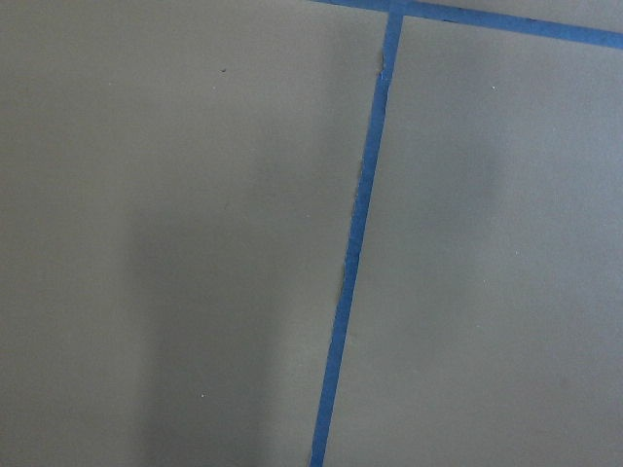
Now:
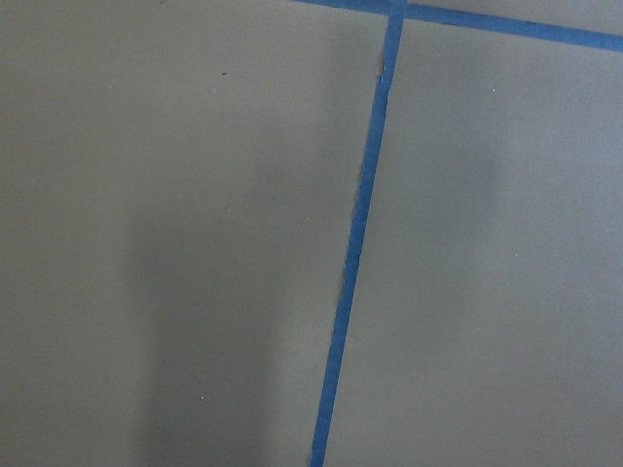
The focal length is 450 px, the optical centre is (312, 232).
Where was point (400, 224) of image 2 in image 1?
[400, 221]
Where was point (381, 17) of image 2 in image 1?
[380, 15]
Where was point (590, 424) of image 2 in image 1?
[591, 422]
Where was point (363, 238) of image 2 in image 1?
[363, 236]
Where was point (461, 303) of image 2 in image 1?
[462, 300]
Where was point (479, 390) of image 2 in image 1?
[479, 388]
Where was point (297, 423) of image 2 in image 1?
[297, 421]
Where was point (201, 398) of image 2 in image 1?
[200, 396]
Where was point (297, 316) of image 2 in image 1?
[297, 314]
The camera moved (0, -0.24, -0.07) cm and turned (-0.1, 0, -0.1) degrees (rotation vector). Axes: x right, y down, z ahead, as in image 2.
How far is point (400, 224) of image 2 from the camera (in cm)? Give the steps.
In image 1: (400, 221)
Lens distortion: small
With the camera's turn undone = (400, 221) rotated by (0.1, 0, 0.1) degrees = (400, 220)
Disparity in y = 220 - 224 = -4 px, too small to triangulate
Estimated depth ~ 31.4 cm
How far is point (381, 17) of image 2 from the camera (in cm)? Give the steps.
In image 1: (380, 15)
Lens distortion: small
With the camera's turn undone = (380, 15) rotated by (0.1, 0, 0.1) degrees = (380, 14)
Disparity in y = 14 - 17 = -3 px, too small to triangulate
Estimated depth ~ 30.5 cm
